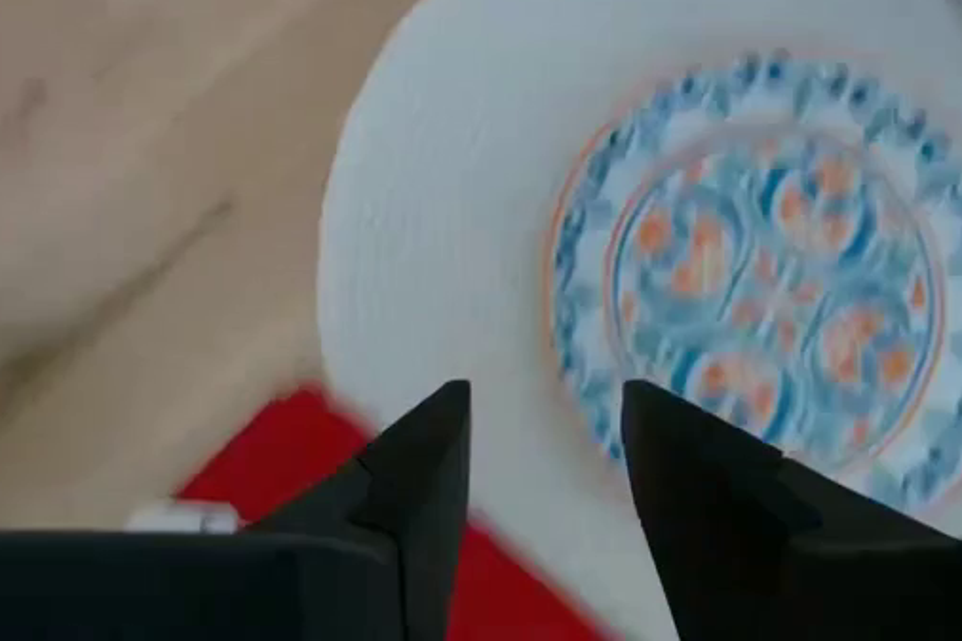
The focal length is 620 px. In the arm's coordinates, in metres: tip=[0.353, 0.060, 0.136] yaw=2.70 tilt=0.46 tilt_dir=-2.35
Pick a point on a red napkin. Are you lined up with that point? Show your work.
Red napkin: pixel (270, 463)
Where the gripper would land: (463, 381)
Offset right in the image ≈ -0.072 m
Offset up in the image ≈ -0.030 m
Image right, in the arm's axes = (cos(yaw), sin(yaw)) = (cos(2.70), sin(2.70)) = (-0.904, 0.427)
Image up, in the arm's axes = (-sin(yaw), cos(yaw)) = (-0.427, -0.904)
Move = offset right · image right + offset up · image up = -0.072 · (-0.904, 0.427) + (-0.030) · (-0.427, -0.904) = (0.078, -0.004) m
Goal = tip + move = (0.353, 0.060) + (0.078, -0.004) = (0.431, 0.056) m
Length of the move = √(0.078² + (-0.004)²) = 0.078 m
Lined up (within 0.02 m)? 0.078 ≥ 0.02, so no
